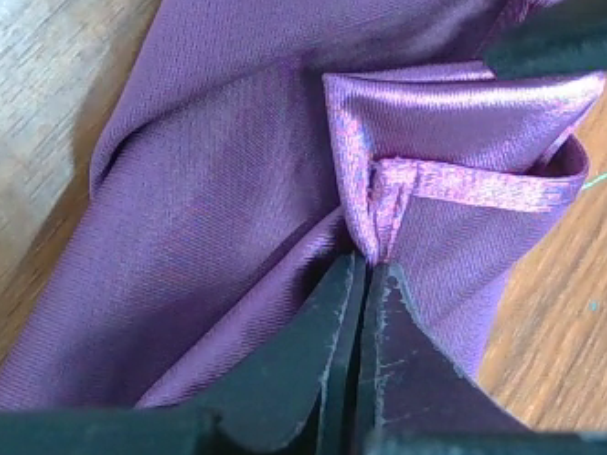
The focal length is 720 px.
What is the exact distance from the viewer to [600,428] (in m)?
0.208

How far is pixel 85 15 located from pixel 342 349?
0.077 metres

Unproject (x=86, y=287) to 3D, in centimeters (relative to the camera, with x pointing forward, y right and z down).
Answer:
(13.0, -3.6, 1.0)

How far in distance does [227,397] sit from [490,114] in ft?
0.269

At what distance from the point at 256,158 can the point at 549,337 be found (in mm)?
104

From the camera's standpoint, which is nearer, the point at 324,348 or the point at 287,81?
the point at 324,348

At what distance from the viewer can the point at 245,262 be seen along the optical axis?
14.4cm

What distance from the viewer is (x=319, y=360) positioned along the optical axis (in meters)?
0.094

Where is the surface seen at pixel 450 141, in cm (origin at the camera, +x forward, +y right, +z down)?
(14.1, 3.0, -1.7)

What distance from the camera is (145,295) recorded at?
0.442ft

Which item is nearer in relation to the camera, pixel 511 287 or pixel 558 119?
pixel 558 119

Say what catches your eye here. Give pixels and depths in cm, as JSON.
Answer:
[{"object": "cloth", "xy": [267, 81], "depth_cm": 13.7}]

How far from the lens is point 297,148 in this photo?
0.468ft

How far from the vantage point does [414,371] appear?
89 mm

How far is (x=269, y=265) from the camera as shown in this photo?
0.483 feet

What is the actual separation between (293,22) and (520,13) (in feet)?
0.164

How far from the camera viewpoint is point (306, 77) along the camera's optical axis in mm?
140

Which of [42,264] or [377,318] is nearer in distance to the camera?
[377,318]
